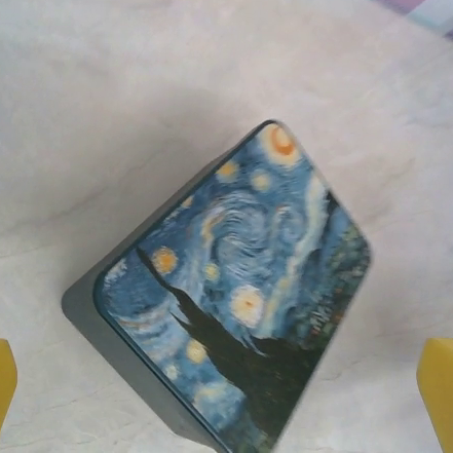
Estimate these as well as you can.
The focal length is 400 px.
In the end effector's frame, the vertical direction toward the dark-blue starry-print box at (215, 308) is down.
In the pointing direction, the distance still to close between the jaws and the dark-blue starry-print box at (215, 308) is 4 inches.
